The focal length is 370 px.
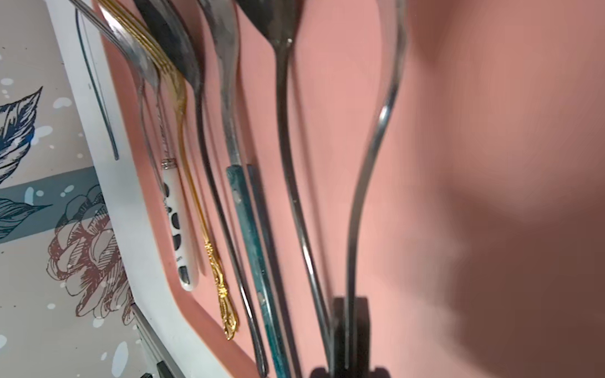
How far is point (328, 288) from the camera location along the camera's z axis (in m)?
0.14

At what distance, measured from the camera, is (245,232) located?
17.1 centimetres

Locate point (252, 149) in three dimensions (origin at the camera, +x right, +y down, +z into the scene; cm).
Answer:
(-2.1, -1.6, 16.5)

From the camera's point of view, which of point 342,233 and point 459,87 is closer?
point 459,87

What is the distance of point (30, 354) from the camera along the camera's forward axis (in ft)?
2.40

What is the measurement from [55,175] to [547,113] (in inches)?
32.31

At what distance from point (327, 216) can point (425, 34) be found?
6.8 cm

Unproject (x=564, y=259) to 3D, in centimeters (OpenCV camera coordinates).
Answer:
(5.1, 1.3, 6.8)

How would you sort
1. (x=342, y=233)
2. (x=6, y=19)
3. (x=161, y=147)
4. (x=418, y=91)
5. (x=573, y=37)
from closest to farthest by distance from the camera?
(x=573, y=37)
(x=418, y=91)
(x=342, y=233)
(x=161, y=147)
(x=6, y=19)

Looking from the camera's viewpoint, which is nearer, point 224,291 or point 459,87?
point 459,87

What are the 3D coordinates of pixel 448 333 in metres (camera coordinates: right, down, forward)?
(0.040, 0.037, 0.099)

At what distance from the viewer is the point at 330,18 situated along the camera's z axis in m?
0.10

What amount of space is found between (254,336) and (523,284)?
176 mm

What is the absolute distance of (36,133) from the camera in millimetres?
708

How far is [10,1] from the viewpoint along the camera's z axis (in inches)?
26.40

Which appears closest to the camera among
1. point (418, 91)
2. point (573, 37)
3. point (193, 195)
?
point (573, 37)

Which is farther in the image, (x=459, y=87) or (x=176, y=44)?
(x=176, y=44)

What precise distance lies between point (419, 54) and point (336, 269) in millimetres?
79

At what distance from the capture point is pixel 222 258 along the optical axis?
241mm

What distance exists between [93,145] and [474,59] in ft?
2.09

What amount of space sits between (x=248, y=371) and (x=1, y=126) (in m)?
0.67

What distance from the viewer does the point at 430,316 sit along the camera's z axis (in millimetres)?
103

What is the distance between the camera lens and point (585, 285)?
0.217 ft
